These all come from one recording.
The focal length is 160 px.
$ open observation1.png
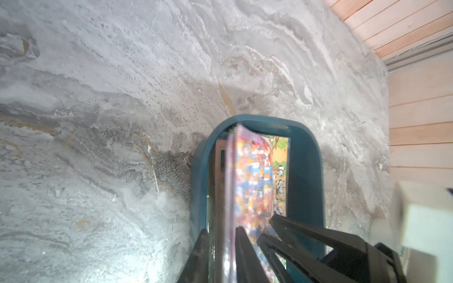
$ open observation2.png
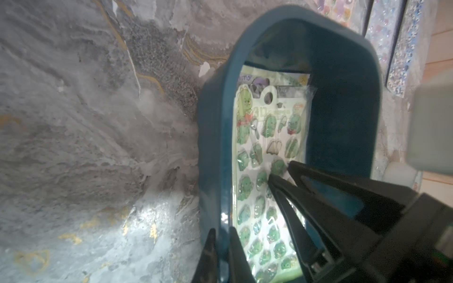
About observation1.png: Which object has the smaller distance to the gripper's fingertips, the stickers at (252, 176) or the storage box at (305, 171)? The stickers.
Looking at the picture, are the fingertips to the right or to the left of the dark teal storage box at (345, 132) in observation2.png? Left.
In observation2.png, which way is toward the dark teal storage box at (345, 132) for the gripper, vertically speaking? Up.
